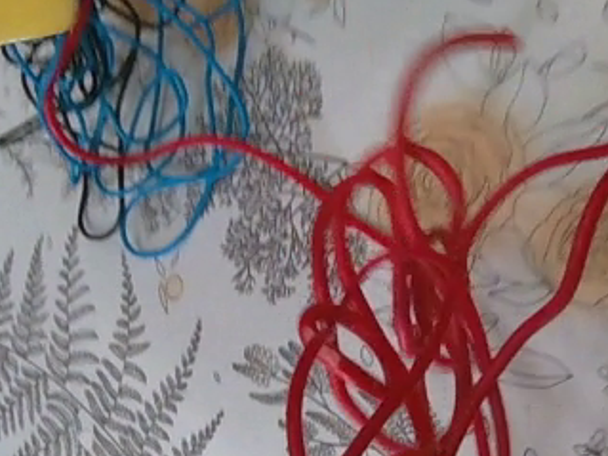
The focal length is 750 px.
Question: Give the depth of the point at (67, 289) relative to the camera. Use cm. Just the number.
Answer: 25.8

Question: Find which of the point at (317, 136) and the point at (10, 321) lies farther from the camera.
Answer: point at (10, 321)

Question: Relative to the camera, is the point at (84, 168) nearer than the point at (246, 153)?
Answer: No.

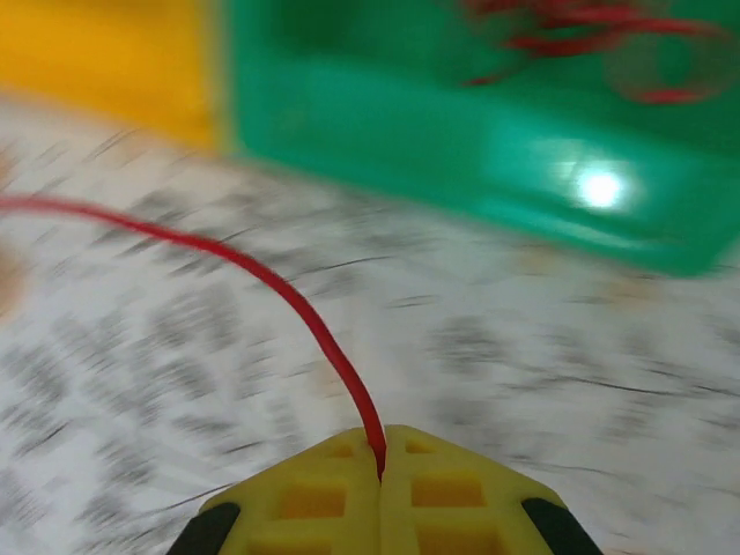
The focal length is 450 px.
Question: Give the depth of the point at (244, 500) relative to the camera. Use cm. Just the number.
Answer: 6.4

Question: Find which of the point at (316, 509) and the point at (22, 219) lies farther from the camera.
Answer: point at (22, 219)

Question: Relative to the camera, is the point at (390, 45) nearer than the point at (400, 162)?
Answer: No.

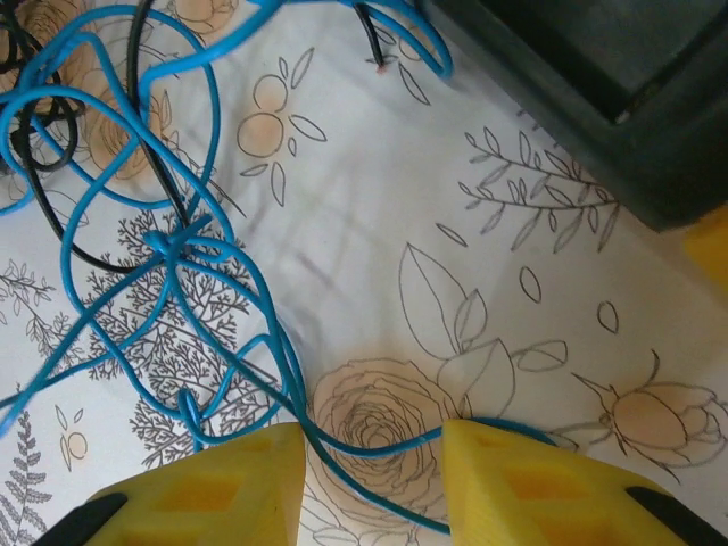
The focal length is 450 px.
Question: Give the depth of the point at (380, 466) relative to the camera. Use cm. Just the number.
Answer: 9.9

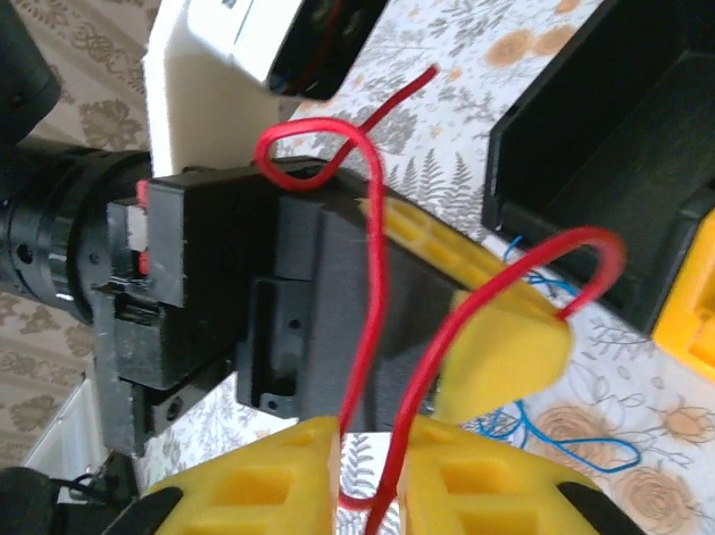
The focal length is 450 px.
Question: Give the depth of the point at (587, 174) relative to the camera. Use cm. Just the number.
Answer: 28.5

